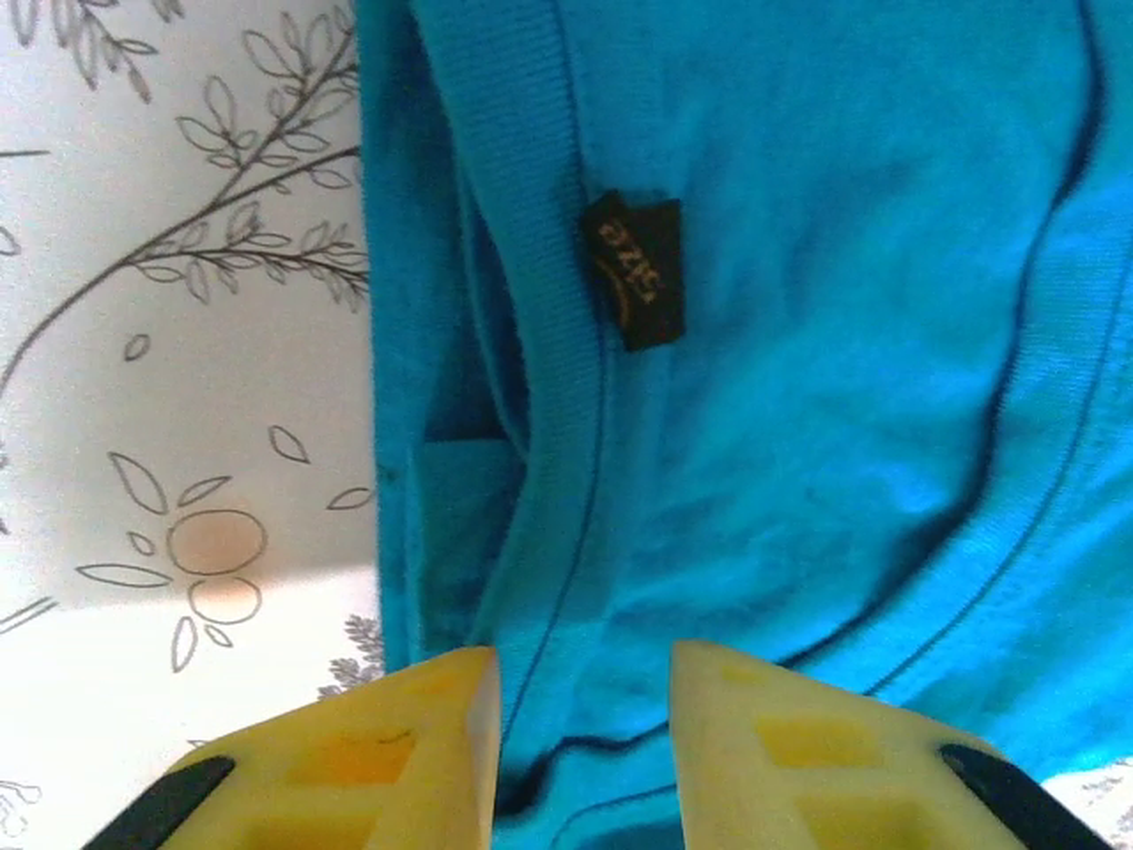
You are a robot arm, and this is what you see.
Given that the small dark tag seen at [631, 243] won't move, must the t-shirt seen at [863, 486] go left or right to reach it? left
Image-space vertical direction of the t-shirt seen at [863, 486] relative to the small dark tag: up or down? down
